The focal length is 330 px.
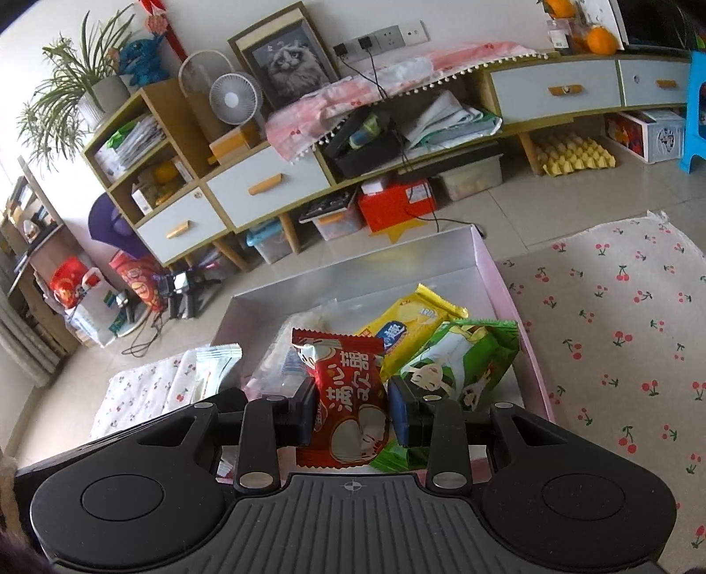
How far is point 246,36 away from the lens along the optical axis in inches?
31.60

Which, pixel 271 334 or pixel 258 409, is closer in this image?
pixel 258 409

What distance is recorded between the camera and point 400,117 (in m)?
0.897

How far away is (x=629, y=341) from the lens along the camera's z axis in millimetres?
173

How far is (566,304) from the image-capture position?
222 mm

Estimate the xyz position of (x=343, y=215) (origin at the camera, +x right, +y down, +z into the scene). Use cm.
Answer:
(-3.4, -29.0, 105.1)

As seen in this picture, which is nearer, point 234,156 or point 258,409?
point 258,409

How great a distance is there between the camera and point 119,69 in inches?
29.86

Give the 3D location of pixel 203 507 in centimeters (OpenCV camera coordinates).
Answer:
(-2.7, 3.6, 4.6)

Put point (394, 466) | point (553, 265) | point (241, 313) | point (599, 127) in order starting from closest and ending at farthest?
point (394, 466) → point (553, 265) → point (241, 313) → point (599, 127)

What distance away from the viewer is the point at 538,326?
221 millimetres

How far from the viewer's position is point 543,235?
2.427 feet

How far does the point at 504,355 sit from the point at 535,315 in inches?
2.90

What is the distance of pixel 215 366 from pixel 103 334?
5.841ft

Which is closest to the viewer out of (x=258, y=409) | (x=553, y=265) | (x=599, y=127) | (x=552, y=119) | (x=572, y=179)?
(x=258, y=409)

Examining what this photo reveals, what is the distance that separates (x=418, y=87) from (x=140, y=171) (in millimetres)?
1053

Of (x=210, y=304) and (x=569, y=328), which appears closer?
(x=569, y=328)

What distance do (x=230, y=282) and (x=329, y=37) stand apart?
3.252 ft

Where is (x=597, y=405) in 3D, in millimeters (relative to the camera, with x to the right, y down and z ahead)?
(155, 64, 160)

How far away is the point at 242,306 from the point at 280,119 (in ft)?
2.555

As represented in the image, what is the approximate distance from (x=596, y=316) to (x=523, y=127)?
83.8 cm

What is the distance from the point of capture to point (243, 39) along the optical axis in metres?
0.809

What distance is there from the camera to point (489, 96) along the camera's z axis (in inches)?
29.50
